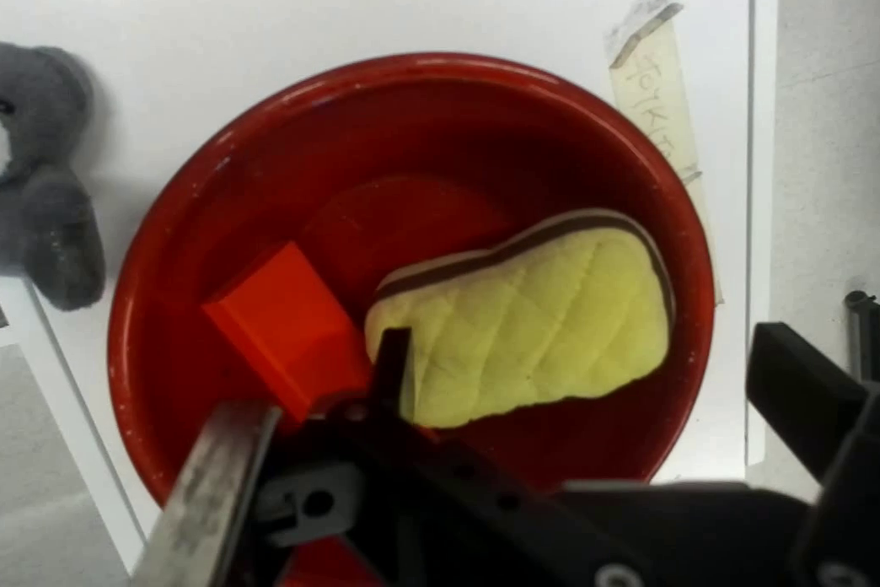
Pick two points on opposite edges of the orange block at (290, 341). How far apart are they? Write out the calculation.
Physical size ~ 3.1 cm
Opposite edges: (252, 369), (341, 305)
Size in pixels = sqrt((341 - 252)**2 + (369 - 305)**2) = 110 px
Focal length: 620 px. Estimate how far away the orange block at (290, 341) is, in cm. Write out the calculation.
Distance = focal length * physical size / size in pixels = 620 * 3.1 / 110 = 17.5 cm
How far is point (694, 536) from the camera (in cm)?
8.6
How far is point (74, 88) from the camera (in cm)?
15.9
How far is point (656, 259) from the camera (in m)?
0.165
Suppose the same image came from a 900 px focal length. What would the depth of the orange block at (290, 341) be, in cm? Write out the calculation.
Distance = focal length * physical size / size in pixels = 900 * 3.1 / 110 = 25.4 cm
